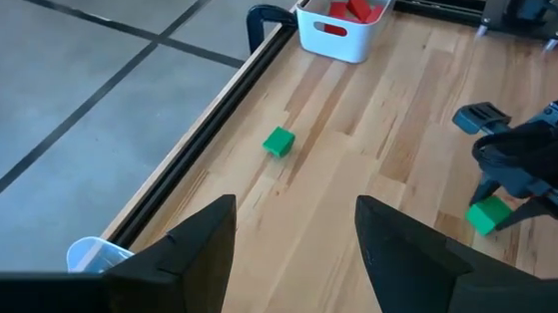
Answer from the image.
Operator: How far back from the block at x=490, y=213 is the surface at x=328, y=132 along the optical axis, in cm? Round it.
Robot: 12 centimeters
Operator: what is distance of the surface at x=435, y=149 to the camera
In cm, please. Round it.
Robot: 45 centimeters
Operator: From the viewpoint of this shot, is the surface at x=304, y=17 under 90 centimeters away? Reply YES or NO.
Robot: YES
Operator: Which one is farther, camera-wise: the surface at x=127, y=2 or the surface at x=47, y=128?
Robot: The surface at x=127, y=2
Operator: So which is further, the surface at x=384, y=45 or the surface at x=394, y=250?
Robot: The surface at x=384, y=45
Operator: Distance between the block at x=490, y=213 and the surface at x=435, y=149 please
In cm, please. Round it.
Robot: 12 centimeters
